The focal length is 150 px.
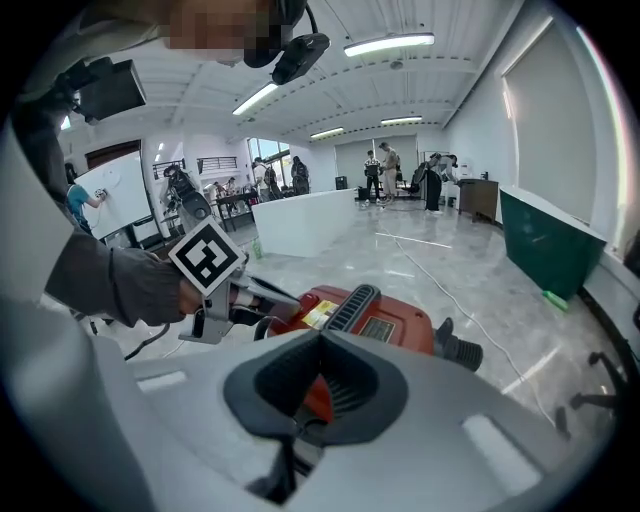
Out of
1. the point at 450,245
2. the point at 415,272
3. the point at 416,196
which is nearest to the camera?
the point at 415,272

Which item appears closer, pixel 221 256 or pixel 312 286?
pixel 221 256

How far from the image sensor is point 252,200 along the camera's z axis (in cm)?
388.3

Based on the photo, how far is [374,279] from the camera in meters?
1.006

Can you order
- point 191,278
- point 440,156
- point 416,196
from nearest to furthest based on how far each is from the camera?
point 191,278 < point 440,156 < point 416,196

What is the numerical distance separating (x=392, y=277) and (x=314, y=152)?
6.561 meters

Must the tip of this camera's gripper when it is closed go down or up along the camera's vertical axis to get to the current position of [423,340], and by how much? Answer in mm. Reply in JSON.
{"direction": "down", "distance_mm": 55}

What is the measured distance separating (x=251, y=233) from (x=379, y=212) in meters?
2.836

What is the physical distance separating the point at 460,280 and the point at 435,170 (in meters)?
2.709

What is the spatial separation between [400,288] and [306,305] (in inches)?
32.15

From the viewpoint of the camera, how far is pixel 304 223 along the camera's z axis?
1.322 metres

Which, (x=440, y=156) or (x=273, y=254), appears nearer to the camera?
(x=273, y=254)

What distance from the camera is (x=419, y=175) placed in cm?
255.6

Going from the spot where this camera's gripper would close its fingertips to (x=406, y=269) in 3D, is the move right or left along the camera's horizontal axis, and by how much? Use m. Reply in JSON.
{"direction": "right", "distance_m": 0.657}

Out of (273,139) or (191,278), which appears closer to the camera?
(191,278)

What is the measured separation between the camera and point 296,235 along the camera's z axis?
143.0cm

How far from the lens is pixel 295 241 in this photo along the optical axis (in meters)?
1.472

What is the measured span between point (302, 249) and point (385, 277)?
0.822m

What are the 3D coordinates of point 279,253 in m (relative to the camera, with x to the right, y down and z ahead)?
(-0.473, -0.020, 1.671)

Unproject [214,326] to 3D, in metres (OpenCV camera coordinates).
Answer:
(-0.144, 0.097, 0.167)

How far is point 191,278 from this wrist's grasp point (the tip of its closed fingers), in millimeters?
141

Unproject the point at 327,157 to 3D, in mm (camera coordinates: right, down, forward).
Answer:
(268, -4086, 5611)

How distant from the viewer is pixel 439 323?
1.901 feet

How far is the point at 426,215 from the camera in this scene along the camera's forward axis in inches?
102.59

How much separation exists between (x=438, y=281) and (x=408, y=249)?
0.547 metres

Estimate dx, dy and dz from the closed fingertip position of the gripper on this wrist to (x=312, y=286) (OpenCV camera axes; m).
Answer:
(-0.053, 0.167, 0.931)

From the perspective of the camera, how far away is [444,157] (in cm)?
215.6
